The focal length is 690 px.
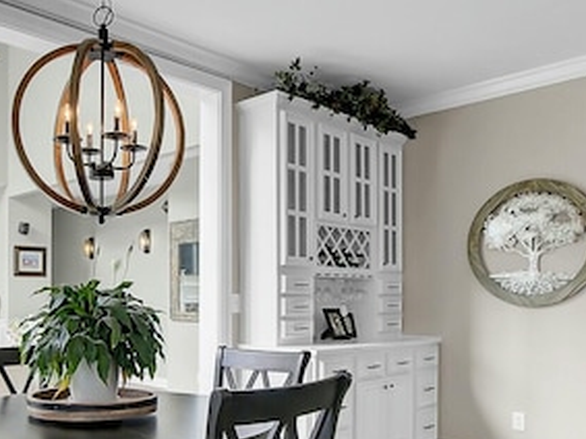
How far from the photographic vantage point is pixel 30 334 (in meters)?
2.08

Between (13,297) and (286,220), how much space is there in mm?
5566

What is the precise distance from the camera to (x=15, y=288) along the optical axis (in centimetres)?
845

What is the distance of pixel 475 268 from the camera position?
4.84 meters

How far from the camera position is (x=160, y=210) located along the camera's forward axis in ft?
26.9

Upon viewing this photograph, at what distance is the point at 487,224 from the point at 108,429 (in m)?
3.45

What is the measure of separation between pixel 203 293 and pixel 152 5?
1.70 m

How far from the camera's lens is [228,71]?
4.31 meters

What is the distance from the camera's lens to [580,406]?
4.32 meters

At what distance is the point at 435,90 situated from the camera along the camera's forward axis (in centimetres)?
501

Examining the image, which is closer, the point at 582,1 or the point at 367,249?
the point at 582,1

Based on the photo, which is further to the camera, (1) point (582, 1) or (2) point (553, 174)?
(2) point (553, 174)

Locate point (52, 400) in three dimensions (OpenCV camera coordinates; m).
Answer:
(-0.77, 0.58, 2.10)

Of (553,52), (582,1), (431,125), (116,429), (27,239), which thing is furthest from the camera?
(27,239)

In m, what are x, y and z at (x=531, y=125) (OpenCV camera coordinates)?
(1.49, -0.57, 4.73)

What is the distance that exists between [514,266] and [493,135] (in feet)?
2.89

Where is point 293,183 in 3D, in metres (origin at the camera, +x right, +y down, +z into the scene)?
(-0.01, -0.21, 4.33)

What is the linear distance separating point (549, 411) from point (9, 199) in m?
6.93

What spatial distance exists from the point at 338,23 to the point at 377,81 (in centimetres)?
103

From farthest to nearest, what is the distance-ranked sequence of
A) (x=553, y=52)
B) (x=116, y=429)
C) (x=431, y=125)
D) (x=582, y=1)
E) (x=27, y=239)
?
(x=27, y=239) → (x=431, y=125) → (x=553, y=52) → (x=582, y=1) → (x=116, y=429)

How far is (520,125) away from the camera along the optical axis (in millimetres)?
4774

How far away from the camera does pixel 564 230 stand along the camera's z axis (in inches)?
177

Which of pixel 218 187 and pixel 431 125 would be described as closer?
pixel 218 187
